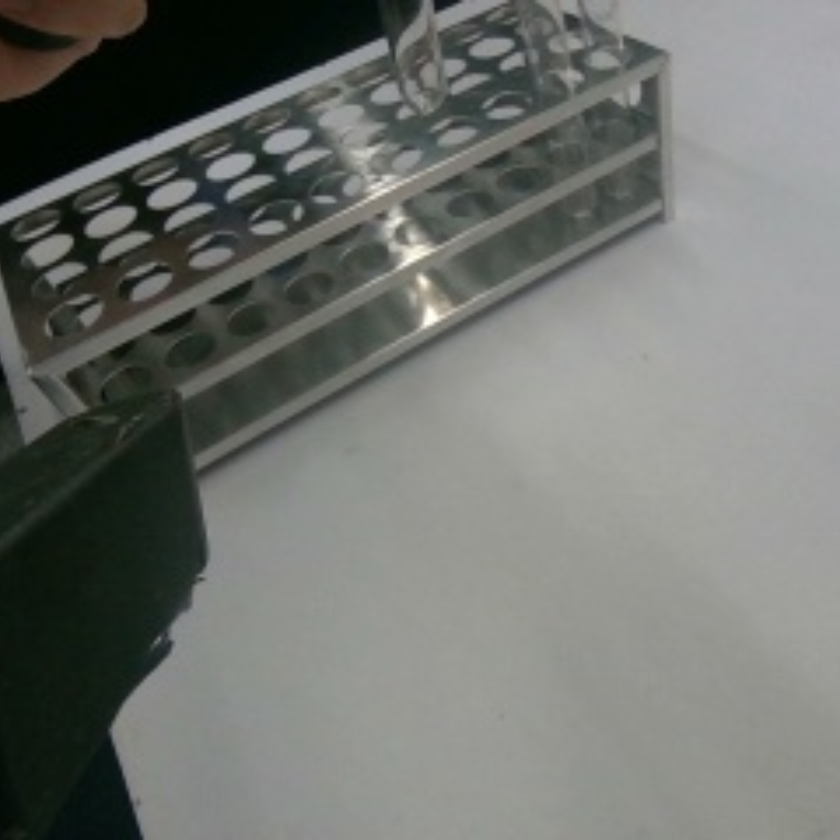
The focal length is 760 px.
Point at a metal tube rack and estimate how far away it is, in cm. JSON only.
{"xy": [229, 278], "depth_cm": 23.8}
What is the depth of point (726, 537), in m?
0.226
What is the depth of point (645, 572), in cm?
22.3
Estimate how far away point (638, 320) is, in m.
0.294
